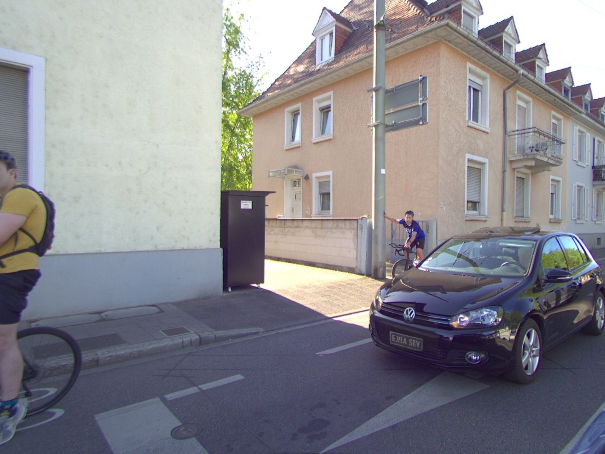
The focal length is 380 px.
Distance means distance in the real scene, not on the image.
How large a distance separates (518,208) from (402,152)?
6.90 metres

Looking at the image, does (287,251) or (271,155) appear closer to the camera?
(287,251)

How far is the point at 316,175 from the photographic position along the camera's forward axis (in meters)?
16.8

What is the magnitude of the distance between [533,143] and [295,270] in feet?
36.3

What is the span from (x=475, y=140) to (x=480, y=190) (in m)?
1.87

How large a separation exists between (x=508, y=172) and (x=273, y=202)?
35.9 ft

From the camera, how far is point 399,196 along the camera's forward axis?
13.2m

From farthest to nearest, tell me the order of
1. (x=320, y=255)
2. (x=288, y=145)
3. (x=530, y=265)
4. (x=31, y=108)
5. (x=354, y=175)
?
(x=288, y=145) > (x=354, y=175) > (x=320, y=255) > (x=31, y=108) > (x=530, y=265)

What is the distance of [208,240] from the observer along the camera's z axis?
281 inches

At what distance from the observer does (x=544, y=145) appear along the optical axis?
584 inches

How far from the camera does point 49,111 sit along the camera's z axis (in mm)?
5577

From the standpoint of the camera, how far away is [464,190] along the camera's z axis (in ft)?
42.5

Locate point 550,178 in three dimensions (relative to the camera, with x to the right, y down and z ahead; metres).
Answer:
(12.09, -2.29, 17.93)

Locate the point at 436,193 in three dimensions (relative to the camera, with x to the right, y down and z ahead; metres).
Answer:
(4.37, -1.03, 12.09)

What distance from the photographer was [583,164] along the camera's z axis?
2120cm

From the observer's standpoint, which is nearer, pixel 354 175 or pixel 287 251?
pixel 287 251

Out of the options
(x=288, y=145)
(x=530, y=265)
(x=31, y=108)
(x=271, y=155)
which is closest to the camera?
(x=530, y=265)

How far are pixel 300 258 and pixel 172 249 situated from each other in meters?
5.90

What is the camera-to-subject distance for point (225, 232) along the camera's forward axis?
25.1 ft

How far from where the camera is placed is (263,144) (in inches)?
793

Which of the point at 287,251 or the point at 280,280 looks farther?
the point at 287,251

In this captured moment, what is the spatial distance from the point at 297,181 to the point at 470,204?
8.05 m

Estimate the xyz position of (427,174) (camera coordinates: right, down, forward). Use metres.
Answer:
(4.13, -1.68, 12.29)
